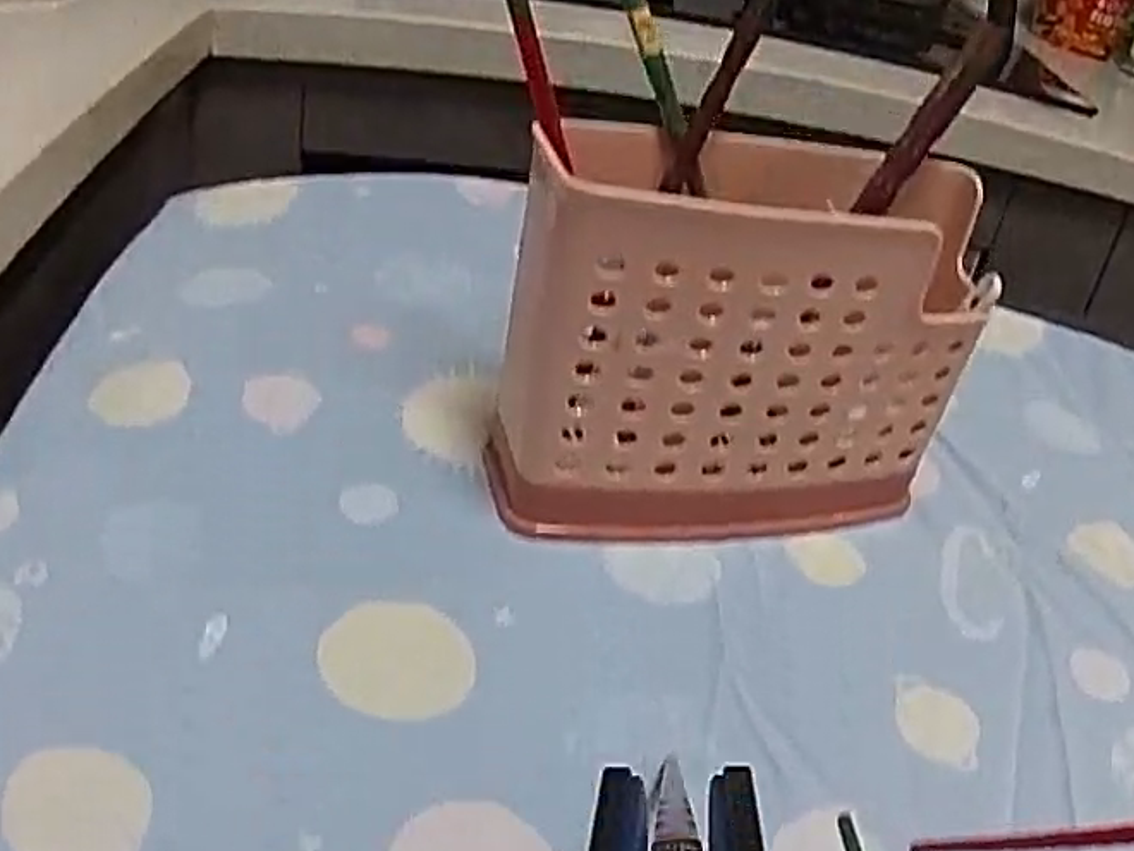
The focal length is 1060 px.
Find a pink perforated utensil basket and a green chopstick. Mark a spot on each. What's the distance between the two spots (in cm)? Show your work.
Pink perforated utensil basket: pixel (736, 363), depth ≈ 37.4 cm
Green chopstick: pixel (650, 45), depth ≈ 34.8 cm
Difference across the image ≈ 11.6 cm
Depth difference = 37.4 − 34.8 = 2.6 cm
Straight-line distance = √(difference across the image² + depth difference²) = √(11.6² + 2.6²) = 11.9 cm
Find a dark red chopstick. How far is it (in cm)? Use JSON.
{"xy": [545, 91], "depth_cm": 34.3}
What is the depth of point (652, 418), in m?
0.384
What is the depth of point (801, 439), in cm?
41.8
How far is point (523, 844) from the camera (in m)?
0.304
